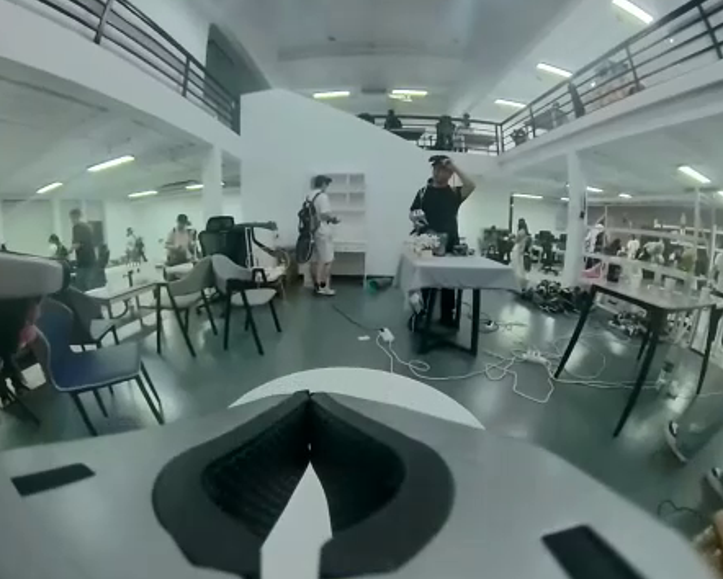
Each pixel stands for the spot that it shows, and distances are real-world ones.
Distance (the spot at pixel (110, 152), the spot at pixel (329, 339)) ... 4.82 m
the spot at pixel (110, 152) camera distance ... 2.48 m
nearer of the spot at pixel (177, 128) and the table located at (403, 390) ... The table located at (403, 390)
